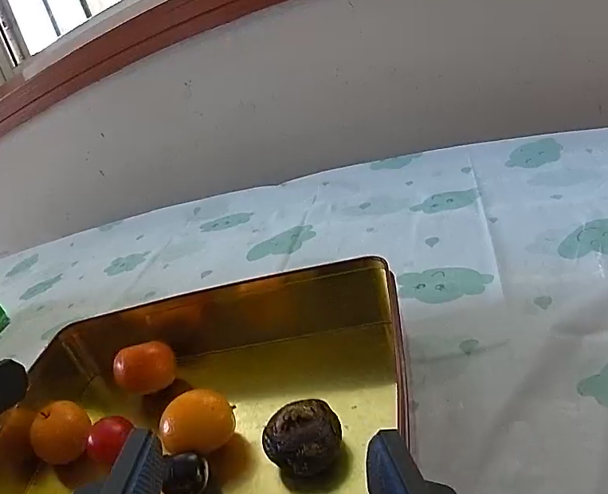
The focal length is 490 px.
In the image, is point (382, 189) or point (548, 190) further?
point (382, 189)

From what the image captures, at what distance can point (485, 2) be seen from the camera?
1.771 ft

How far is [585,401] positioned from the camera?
0.20m

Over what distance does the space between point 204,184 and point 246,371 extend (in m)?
0.53

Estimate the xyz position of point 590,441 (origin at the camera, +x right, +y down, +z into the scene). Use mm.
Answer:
(128, 80, 177)

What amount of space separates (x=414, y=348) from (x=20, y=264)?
0.69 metres

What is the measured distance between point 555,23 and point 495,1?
8.3 cm

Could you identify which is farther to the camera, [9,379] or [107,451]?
[107,451]

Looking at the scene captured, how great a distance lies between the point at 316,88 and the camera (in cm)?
65.8

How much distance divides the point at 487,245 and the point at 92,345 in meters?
0.30

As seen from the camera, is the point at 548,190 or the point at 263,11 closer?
the point at 548,190

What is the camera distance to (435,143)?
0.65m

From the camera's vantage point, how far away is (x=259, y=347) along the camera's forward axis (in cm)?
31.4

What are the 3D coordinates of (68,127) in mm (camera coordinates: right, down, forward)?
(-416, -227, 793)

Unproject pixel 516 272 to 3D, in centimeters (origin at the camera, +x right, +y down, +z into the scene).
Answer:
(14.2, 1.3, 30.6)

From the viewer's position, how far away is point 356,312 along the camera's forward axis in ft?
0.96

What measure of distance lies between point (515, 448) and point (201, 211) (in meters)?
0.49

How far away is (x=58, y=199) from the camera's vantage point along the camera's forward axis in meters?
0.88

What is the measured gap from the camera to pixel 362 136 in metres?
0.68

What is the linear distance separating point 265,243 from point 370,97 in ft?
0.98

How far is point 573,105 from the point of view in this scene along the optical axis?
565 mm

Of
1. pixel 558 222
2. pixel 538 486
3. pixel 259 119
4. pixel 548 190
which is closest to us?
pixel 538 486

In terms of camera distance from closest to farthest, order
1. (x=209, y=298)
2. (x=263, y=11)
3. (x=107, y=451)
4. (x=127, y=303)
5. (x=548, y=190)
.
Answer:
(x=107, y=451) < (x=209, y=298) < (x=548, y=190) < (x=127, y=303) < (x=263, y=11)
